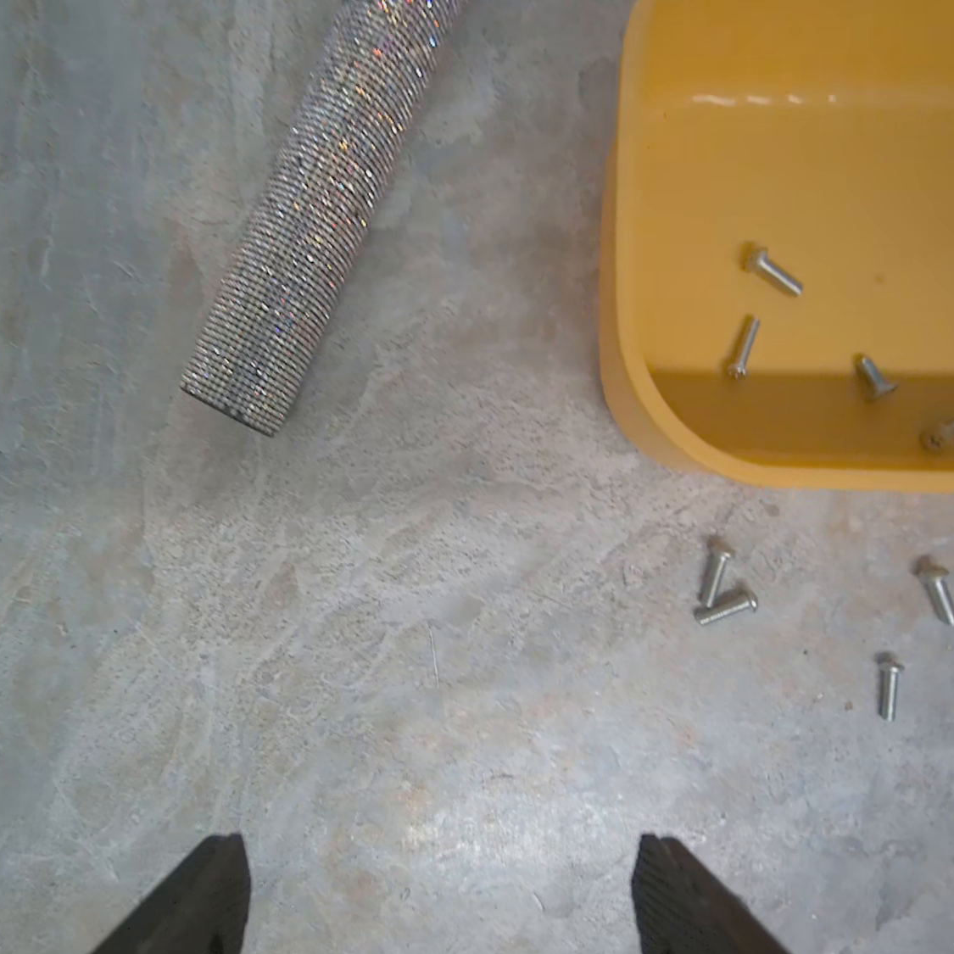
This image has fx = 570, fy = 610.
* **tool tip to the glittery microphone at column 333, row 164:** 0.200 metres
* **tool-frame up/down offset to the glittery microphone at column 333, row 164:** up: 0.105 metres
